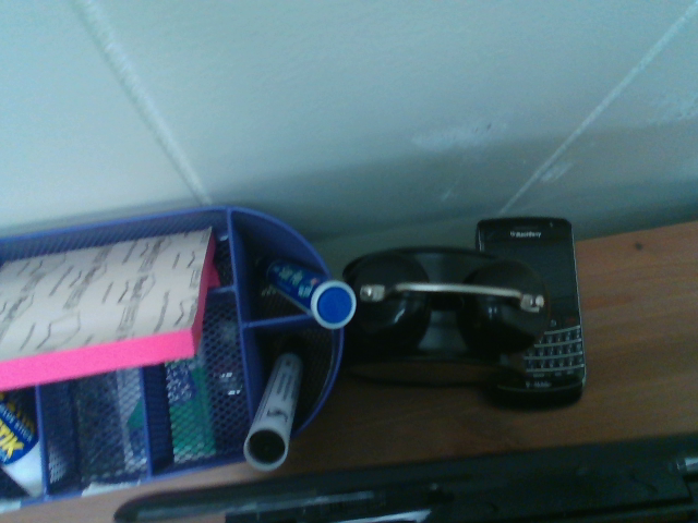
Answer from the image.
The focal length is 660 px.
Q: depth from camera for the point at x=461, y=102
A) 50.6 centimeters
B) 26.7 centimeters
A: B
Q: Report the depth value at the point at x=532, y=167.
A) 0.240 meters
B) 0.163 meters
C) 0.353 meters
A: C
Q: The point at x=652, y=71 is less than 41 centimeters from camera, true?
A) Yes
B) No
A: A
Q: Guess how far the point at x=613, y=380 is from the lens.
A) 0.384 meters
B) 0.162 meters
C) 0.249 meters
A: A
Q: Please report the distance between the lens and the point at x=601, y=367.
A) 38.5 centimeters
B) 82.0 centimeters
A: A
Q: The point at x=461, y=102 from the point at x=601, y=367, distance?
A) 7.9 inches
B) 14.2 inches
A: A
